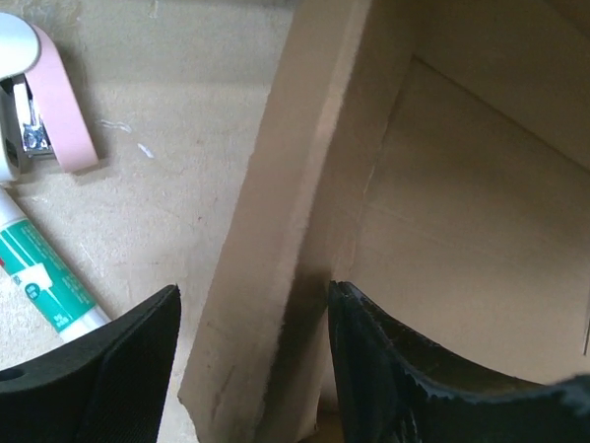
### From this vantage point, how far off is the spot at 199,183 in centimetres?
roughly 21.4 centimetres

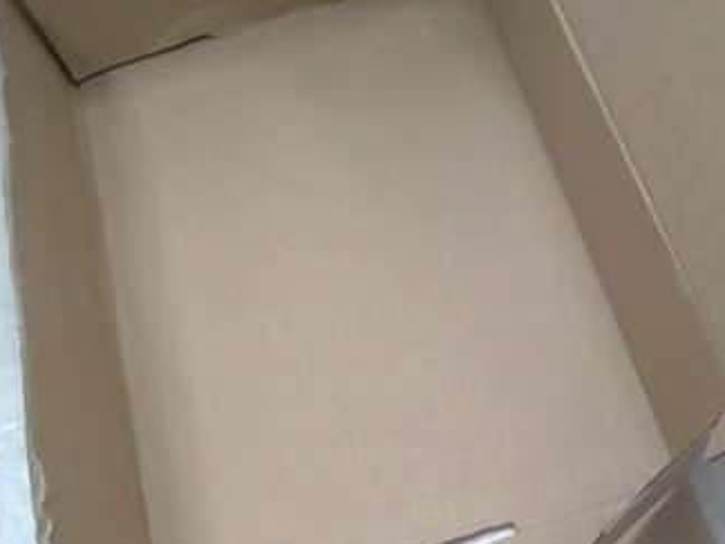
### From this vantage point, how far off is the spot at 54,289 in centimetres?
roughly 36.4 centimetres

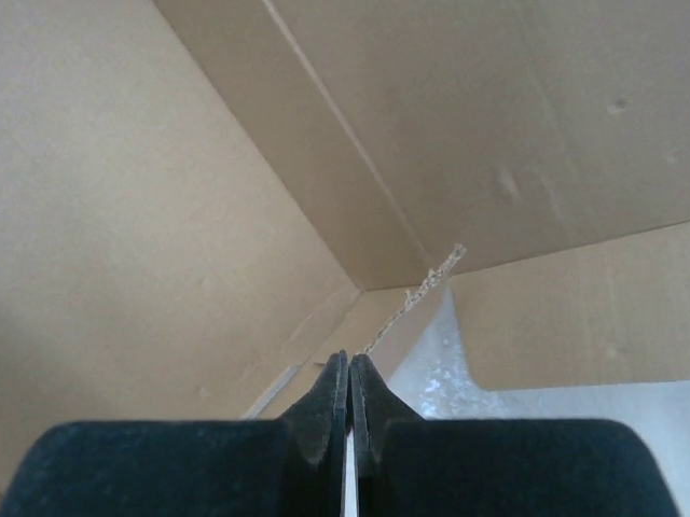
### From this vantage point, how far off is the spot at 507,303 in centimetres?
roughly 20.5 centimetres

